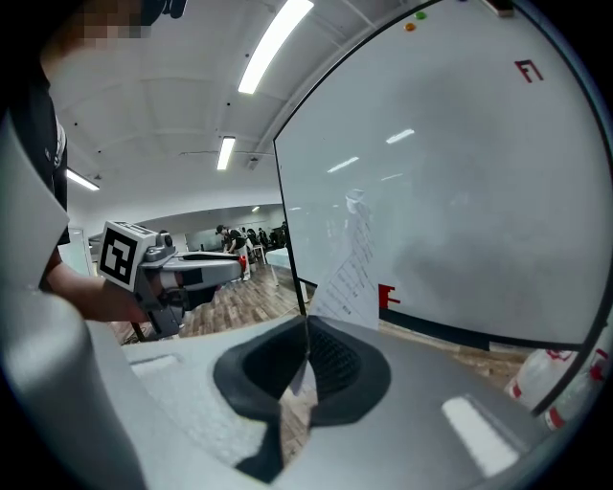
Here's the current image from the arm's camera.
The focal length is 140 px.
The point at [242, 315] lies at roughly 2.01 meters from the camera.
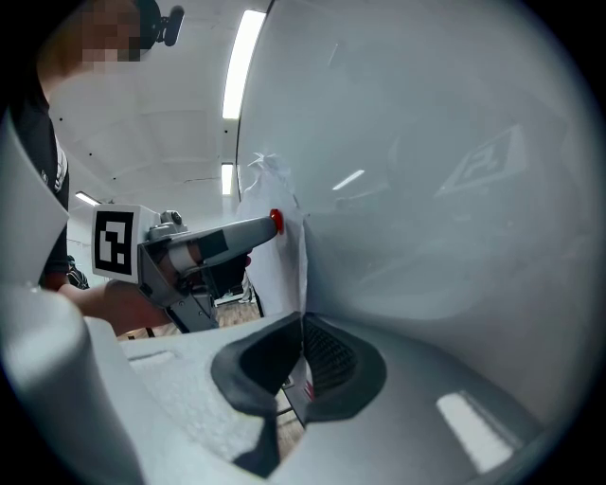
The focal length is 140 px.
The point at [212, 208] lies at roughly 3.75 meters from the camera.
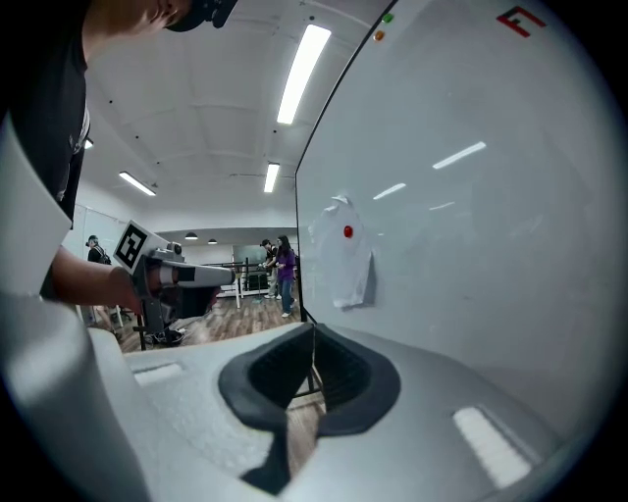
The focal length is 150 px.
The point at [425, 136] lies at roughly 0.16 meters from the camera.
